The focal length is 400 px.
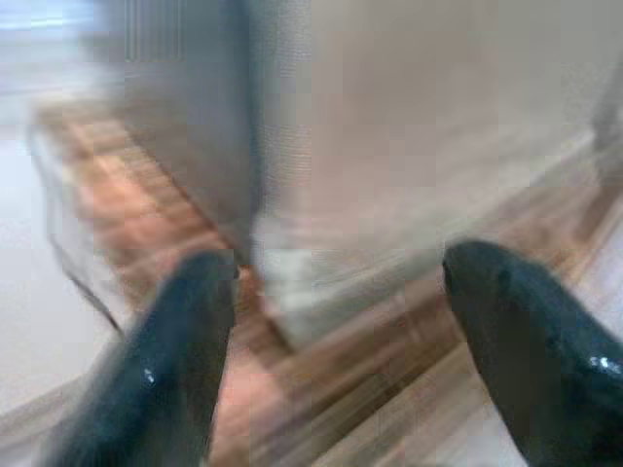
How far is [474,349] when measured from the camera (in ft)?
0.287

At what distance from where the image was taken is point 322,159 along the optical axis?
0.561ft

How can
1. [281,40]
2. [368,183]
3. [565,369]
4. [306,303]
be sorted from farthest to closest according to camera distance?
[306,303]
[368,183]
[281,40]
[565,369]

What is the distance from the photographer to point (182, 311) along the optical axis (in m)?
0.066

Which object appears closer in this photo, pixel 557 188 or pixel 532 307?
pixel 532 307

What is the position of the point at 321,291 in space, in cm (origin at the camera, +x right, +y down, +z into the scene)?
(0.6, 3.1, 21.3)

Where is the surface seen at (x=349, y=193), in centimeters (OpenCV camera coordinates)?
(1.9, -2.0, 18.4)

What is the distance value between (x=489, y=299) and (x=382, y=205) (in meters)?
0.119

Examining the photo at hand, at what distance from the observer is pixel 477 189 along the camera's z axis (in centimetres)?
23.0

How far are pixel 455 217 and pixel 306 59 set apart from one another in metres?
0.134

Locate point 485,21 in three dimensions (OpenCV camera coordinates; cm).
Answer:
(7.4, -9.0, 16.2)

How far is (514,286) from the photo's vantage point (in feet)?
0.231

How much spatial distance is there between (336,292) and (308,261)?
2.6 centimetres

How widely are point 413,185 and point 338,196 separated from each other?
1.63 inches

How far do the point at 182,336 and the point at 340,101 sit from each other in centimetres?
12.0

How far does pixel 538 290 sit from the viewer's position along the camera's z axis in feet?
0.222

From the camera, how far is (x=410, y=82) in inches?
6.25

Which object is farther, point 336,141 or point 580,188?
point 580,188

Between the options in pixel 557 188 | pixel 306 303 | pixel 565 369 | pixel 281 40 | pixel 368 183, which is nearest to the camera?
pixel 565 369

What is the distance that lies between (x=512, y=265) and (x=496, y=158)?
6.86 inches

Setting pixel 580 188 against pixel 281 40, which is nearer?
pixel 281 40

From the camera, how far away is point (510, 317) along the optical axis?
0.071 m

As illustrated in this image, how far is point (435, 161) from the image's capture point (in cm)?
19.5
